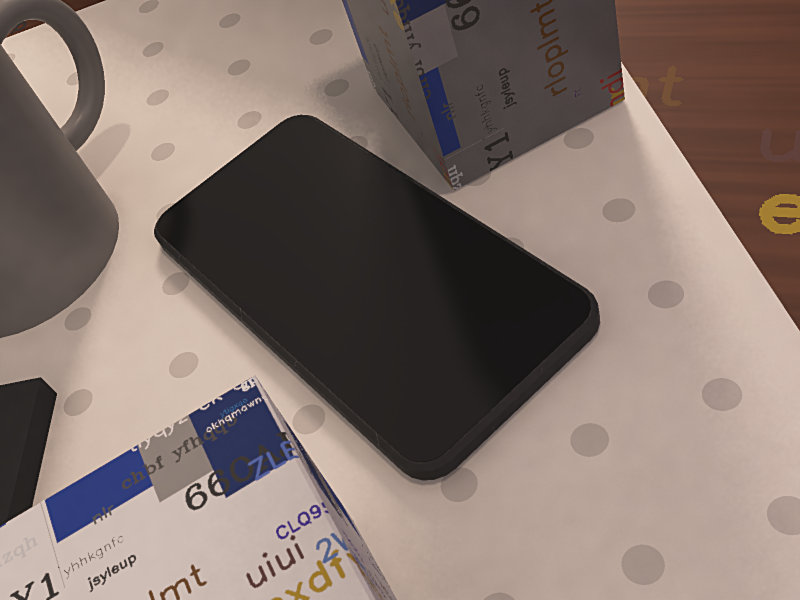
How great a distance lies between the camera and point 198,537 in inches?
7.17

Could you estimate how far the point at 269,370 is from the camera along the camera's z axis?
0.977 ft

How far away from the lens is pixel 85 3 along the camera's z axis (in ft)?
1.544

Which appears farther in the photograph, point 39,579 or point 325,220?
point 325,220

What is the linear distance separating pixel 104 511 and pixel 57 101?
0.919ft

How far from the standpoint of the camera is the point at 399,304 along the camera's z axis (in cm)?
29.0

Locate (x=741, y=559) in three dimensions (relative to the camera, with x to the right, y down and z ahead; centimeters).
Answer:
(8.0, 6.1, 22.6)

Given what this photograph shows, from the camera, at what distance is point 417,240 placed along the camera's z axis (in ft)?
0.998

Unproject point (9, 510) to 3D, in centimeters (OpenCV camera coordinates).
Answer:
(-11.3, 6.1, 27.8)

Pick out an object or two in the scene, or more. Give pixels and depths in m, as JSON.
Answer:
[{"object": "phone", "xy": [378, 292], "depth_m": 0.295}]

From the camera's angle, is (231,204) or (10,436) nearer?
(10,436)

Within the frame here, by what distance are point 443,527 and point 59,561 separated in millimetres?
101

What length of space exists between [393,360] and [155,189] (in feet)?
0.463

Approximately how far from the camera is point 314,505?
18.0 cm

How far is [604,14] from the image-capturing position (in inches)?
11.85

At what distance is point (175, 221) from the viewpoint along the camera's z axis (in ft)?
1.115

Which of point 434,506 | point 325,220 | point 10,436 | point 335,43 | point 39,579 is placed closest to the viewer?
point 39,579

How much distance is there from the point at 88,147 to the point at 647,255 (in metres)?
0.234
